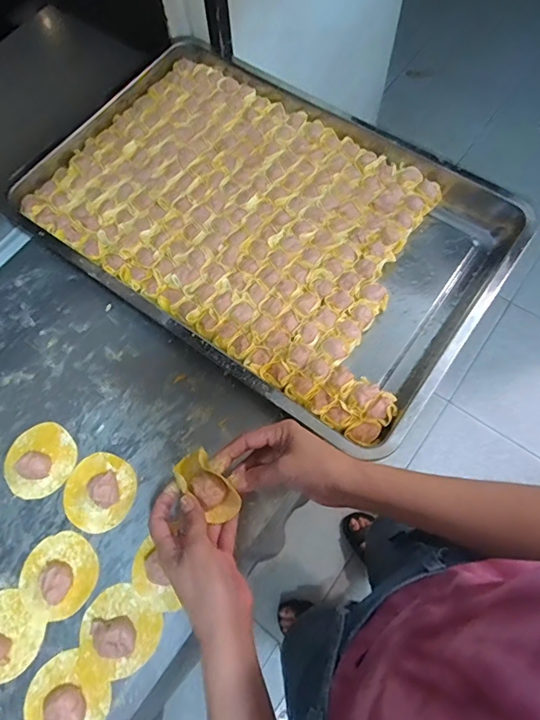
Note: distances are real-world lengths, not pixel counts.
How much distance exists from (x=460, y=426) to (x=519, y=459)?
6.85 inches

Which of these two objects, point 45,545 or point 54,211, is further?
point 54,211

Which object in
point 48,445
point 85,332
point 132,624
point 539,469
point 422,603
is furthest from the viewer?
point 539,469

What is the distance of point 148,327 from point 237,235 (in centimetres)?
16.2

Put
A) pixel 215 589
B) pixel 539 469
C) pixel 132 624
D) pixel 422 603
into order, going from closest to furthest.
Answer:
1. pixel 422 603
2. pixel 215 589
3. pixel 132 624
4. pixel 539 469

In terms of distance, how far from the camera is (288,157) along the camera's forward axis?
2.071 ft

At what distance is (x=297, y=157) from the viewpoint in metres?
0.631

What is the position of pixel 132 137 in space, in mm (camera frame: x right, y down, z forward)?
(-193, -313, 659)

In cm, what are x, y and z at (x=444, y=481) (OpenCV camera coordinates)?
(14.3, 10.0, 38.3)

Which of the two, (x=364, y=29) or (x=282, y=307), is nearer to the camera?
(x=282, y=307)

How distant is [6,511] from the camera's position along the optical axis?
20.16 inches

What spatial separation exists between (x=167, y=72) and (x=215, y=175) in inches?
8.38

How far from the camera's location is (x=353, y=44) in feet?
4.325

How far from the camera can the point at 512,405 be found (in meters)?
1.321

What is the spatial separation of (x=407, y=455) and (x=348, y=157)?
3.139 feet

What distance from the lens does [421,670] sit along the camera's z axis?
241 mm

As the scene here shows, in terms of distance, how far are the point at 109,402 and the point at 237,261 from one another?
0.756 feet

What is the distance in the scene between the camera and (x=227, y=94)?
678mm

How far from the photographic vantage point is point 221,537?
1.414ft

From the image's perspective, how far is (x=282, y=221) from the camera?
1.954ft

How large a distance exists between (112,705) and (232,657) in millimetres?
196

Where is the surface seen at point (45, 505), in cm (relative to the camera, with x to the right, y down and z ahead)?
(-24.7, 15.9, 51.3)

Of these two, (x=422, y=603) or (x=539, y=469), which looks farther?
(x=539, y=469)
